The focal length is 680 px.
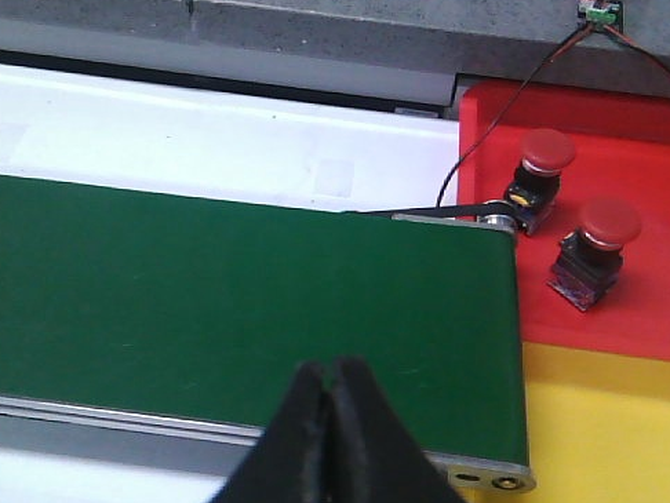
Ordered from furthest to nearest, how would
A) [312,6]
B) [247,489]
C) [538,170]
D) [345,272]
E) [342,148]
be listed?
[342,148] → [312,6] → [538,170] → [345,272] → [247,489]

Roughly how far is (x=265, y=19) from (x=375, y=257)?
0.24 meters

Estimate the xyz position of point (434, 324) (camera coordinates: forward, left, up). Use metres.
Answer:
(0.384, -0.056, -0.041)

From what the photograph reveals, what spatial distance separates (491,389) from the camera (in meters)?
0.36

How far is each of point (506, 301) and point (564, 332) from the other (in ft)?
0.19

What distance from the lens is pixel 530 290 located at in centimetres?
48.4

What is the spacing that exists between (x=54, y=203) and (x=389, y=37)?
28.0 centimetres

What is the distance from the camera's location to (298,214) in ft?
1.40

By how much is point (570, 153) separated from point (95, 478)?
36.3 centimetres

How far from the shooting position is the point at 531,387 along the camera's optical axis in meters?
0.44

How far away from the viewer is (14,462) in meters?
0.40

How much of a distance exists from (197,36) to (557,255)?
33.5 cm

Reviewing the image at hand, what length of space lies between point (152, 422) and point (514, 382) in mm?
189

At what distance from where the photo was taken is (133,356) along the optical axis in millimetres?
363

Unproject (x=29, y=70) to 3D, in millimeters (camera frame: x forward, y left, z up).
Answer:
(615, 278, 165)

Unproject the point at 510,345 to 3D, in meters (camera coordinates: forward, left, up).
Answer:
(0.378, -0.097, -0.051)

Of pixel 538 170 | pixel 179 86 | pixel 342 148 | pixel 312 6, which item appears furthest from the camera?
pixel 179 86

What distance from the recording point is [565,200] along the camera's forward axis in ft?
1.77

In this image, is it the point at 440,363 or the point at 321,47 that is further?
the point at 321,47

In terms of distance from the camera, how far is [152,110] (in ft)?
1.93

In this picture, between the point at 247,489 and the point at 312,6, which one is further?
the point at 312,6

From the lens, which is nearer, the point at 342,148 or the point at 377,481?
the point at 377,481

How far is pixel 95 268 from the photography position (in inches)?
15.63
